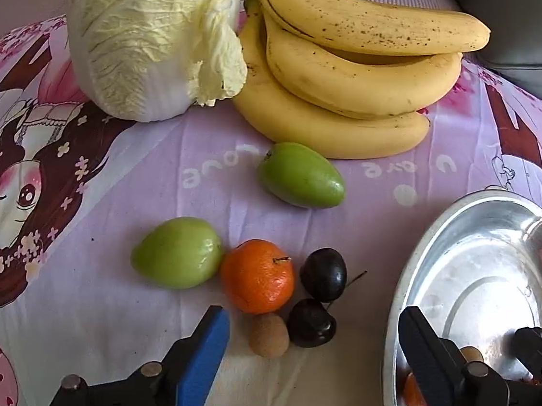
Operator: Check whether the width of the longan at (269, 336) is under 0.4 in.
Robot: no
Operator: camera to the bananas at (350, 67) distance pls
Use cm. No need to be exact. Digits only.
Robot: 16
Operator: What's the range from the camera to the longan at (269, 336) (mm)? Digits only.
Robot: 152
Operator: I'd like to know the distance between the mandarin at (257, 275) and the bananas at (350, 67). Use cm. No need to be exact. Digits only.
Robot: 14
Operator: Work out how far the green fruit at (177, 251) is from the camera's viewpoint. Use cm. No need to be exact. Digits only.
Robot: 14
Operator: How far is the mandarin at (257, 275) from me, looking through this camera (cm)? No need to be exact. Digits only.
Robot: 15
